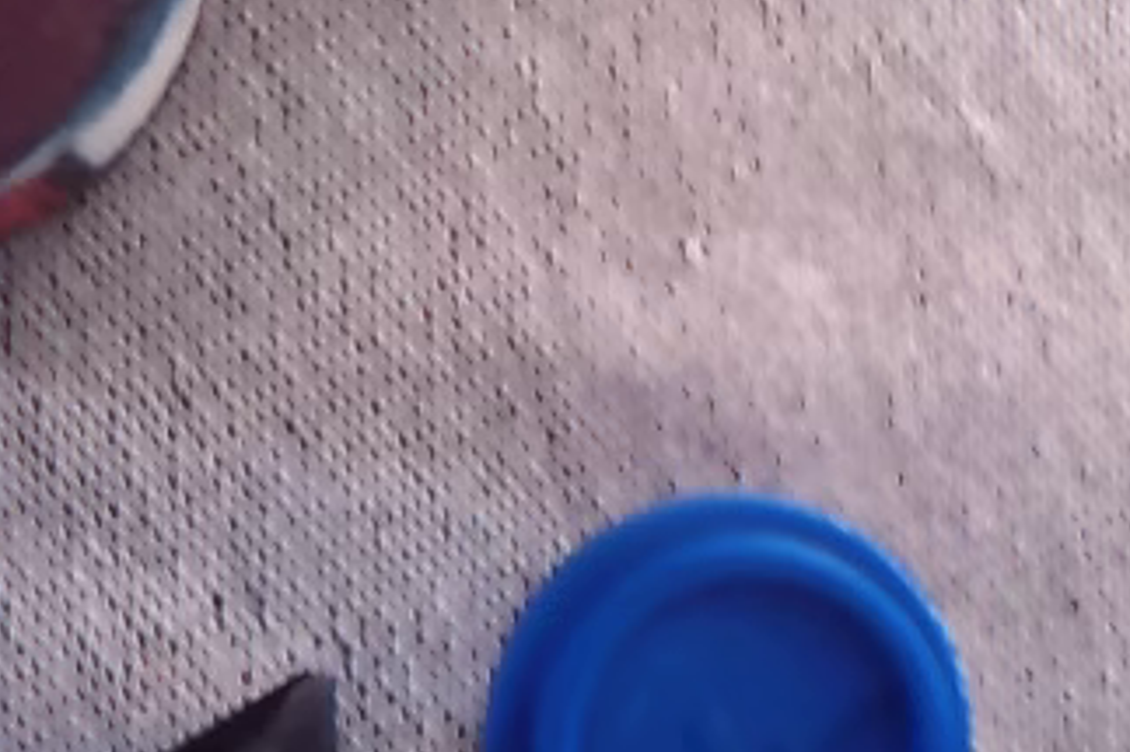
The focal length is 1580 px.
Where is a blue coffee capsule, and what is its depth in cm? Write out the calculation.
Pixel: (729, 746)
Edges: (484, 748), (970, 748)
Size in the image = 970 − 484 = 486 px
True size ≈ 3.6 cm
Distance = focal length × true size ÷ size in the image = 1580 × 3.6 ÷ 486 = 11.7 cm
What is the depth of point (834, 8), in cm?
16.4
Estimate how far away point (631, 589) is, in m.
0.11
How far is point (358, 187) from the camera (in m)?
0.15
